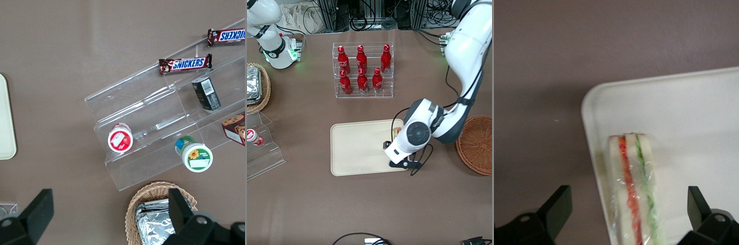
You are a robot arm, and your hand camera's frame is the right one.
Operator: If I want the fingers aimed exactly at the cream tray near (725,127), how do I shift them without going forward?
Robot: 12.1 centimetres to the right and 3.1 centimetres up
Operator: what's the forward distance to the cream tray near (725,127) from the fingertips along the gripper's pointing direction
Robot: about 10.9 centimetres
Operator: Give the straight-line distance between the sandwich near (634,196) and the tool tip.
Robot: about 5.6 centimetres
